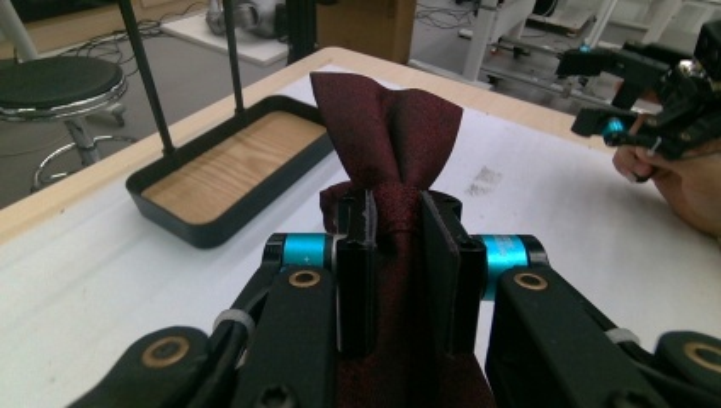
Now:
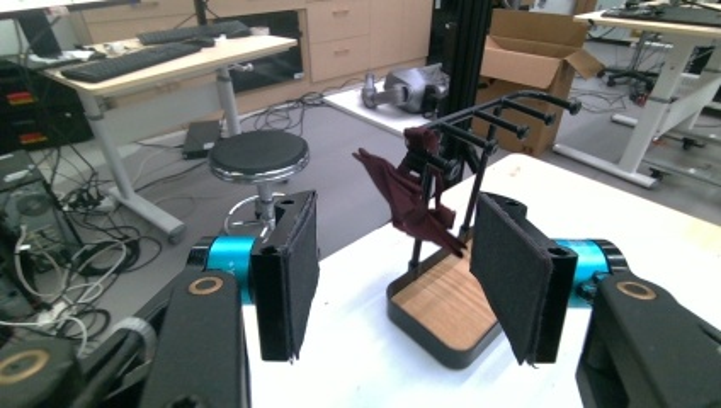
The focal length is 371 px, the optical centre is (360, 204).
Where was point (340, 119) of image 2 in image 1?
[184, 50]
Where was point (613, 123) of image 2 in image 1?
[460, 38]
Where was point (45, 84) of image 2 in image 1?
out of view
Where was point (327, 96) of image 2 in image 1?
[166, 23]
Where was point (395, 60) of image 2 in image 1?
out of view
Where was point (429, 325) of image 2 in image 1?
[184, 211]
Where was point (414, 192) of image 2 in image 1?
moved
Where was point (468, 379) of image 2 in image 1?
[223, 255]
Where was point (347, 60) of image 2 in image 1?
out of view
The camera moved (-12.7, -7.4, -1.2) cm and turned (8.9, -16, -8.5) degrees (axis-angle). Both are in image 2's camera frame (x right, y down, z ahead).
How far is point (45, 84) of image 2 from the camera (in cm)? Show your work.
Match in image 1: out of view, so can't triangulate
Depth by eye ≈ 191.7 cm
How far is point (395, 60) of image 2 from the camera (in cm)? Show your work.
Match in image 1: out of view, so can't triangulate
Depth by eye ≈ 319.5 cm
